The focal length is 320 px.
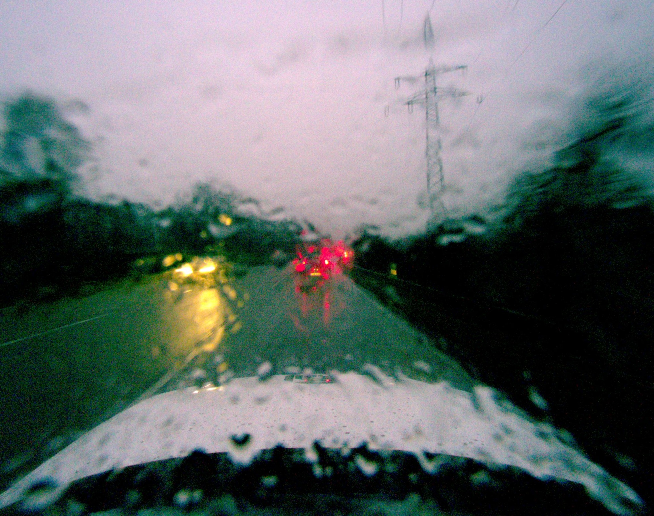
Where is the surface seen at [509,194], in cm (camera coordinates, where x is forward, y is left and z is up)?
(1126, -608, 213)

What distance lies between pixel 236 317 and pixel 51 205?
14.9 m

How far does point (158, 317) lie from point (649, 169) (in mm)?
11252

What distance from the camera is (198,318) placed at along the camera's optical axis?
7.76 metres

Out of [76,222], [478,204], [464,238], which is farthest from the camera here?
[76,222]

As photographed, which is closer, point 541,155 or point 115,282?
point 541,155

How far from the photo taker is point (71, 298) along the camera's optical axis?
11762mm

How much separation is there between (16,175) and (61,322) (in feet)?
40.3

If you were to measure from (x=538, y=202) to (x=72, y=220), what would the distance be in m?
21.7

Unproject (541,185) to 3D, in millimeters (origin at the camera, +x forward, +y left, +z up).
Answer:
(9470, -5973, 2016)

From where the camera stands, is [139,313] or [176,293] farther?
[176,293]

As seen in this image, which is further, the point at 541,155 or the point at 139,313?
the point at 541,155

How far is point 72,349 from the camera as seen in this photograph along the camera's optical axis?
5.10 metres

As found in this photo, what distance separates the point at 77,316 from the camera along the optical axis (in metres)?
7.95

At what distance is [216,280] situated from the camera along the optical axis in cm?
1820

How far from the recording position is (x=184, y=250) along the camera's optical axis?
24205 millimetres

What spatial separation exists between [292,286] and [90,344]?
10198mm

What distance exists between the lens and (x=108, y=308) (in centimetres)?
906

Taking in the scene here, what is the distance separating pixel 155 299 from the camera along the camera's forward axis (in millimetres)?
11053

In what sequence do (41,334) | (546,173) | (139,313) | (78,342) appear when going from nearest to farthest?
1. (78,342)
2. (41,334)
3. (139,313)
4. (546,173)

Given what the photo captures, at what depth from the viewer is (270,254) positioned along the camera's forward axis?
5060 cm

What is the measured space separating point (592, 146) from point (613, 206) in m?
1.58

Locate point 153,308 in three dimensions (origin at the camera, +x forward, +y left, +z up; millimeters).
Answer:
(9047, 5053, -1434)
